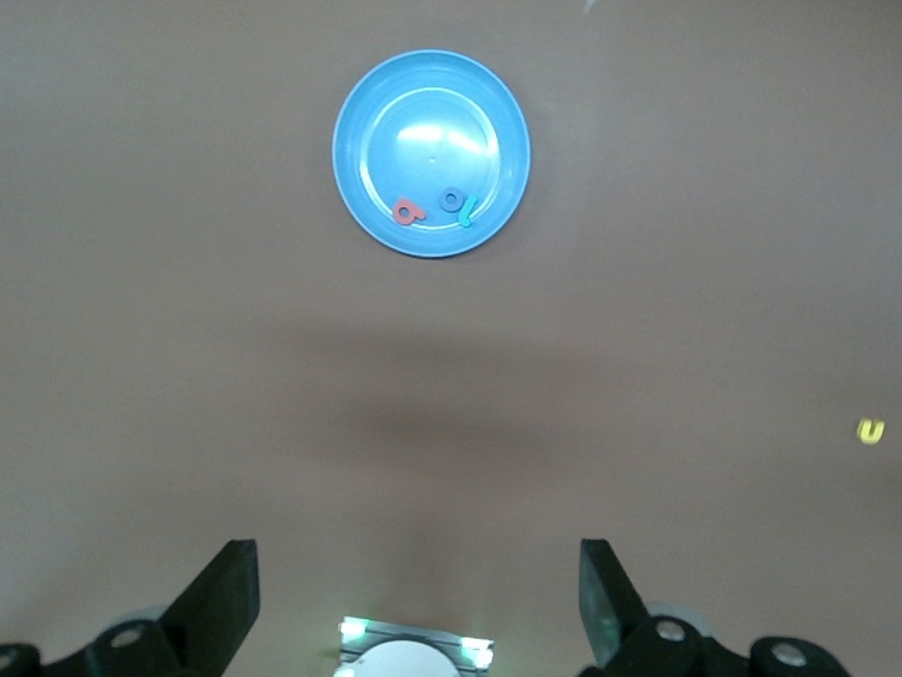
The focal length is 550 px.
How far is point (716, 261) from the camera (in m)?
0.579
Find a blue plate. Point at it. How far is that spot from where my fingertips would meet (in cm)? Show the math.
Where the fingertips would meet: at (421, 551), depth ≈ 16.4 cm
Blue plate: at (430, 126), depth ≈ 55.3 cm
Ahead = object depth - fingertip depth = 55.3 - 16.4 = 38.9 cm
Right of the fingertips ≈ -1.5 cm
Down from the fingertips ≈ -28.4 cm
Straight-line distance = sqrt(ahead^2 + right^2 + down^2) = sqrt(38.9^2 + (-1.5)^2 + (-28.4)^2) = 48.2 cm
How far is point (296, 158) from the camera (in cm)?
56.9
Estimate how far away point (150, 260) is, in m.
0.599
